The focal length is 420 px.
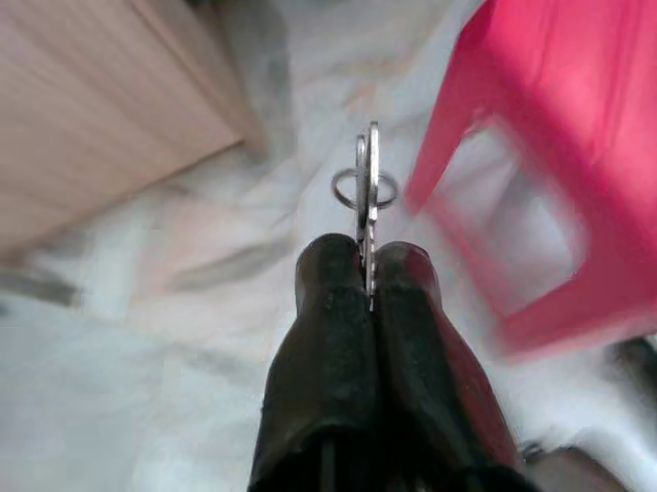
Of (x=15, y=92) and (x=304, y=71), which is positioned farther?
(x=304, y=71)

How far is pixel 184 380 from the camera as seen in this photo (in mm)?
765

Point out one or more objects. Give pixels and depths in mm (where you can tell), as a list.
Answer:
- pale marble floor (155, 337): 797 mm
- keys (368, 195)
- red stool (553, 154): 268 mm
- wooden cabinet (93, 104): 509 mm

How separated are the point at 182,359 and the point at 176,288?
0.135m

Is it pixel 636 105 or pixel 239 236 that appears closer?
pixel 636 105

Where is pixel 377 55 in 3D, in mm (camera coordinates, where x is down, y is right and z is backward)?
(-378, 94, -816)

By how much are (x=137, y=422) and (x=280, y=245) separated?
0.431 m

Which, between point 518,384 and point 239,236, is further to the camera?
point 239,236

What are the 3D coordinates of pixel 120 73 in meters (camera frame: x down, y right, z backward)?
(-0.203, -0.245, -0.482)

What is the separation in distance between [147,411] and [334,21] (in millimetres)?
859

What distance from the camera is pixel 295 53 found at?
2.805 ft

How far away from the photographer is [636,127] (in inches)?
9.66

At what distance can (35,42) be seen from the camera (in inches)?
16.20

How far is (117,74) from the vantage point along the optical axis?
48.2cm

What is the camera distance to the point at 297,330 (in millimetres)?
67

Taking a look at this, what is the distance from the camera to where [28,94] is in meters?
0.463

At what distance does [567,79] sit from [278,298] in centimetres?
58.4

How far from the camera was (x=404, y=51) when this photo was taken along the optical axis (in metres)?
0.807
